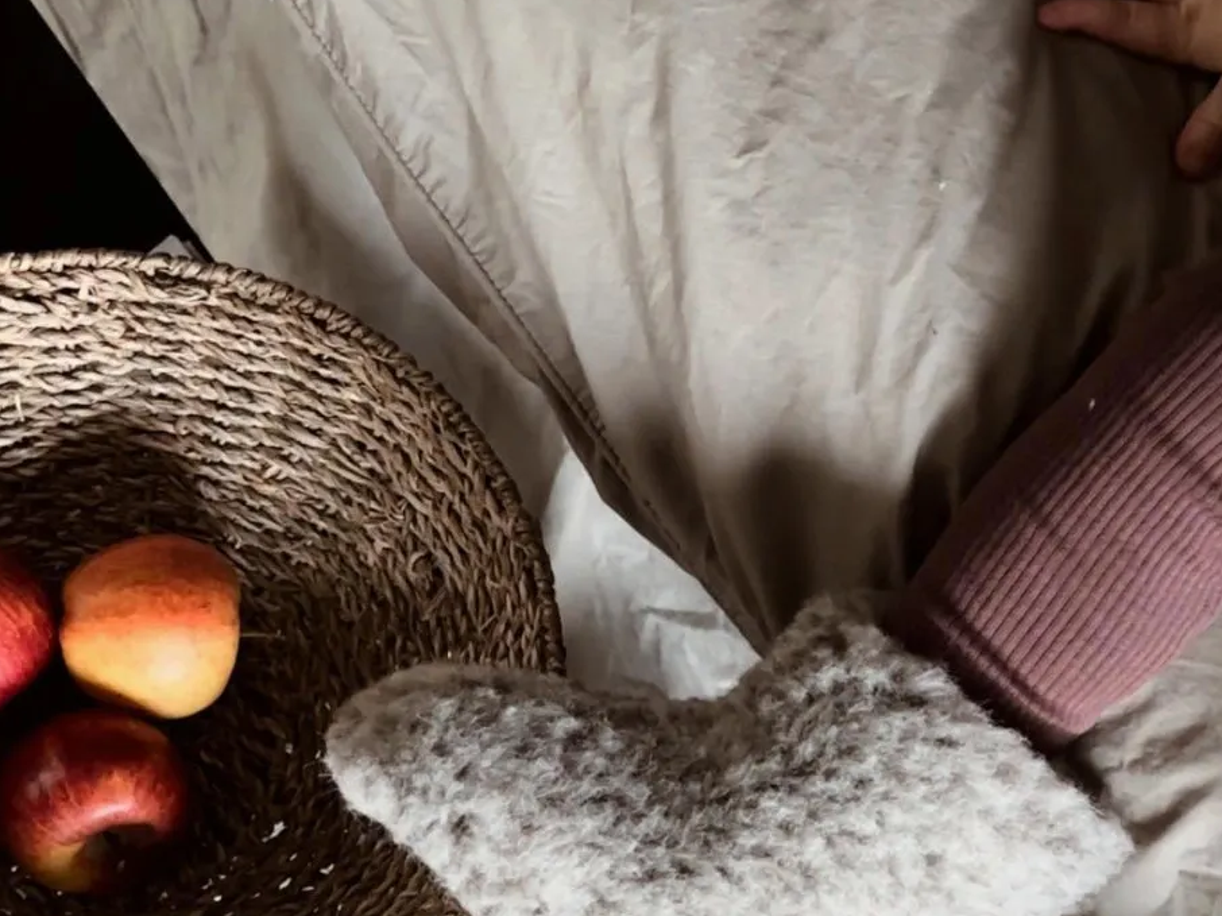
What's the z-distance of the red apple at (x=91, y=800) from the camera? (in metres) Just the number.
0.895
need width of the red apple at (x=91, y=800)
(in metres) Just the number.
0.069
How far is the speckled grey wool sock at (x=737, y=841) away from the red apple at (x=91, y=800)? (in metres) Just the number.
0.260
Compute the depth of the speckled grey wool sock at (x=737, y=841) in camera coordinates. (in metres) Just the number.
0.761
